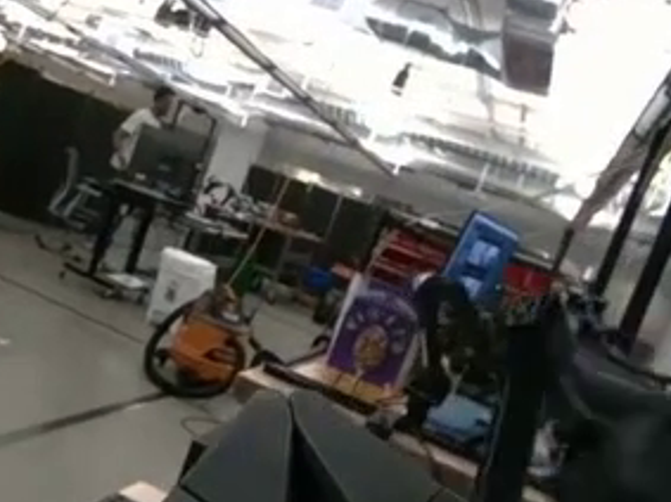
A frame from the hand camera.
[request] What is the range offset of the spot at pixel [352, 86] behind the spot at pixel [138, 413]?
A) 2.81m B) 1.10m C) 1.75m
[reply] C)
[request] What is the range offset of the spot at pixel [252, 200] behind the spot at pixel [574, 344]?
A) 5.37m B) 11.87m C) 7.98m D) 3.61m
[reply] A)
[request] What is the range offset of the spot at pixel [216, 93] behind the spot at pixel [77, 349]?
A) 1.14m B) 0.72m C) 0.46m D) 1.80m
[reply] A)
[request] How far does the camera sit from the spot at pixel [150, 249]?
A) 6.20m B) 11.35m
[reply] A)
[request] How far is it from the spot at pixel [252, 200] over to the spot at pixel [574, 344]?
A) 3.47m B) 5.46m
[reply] B)
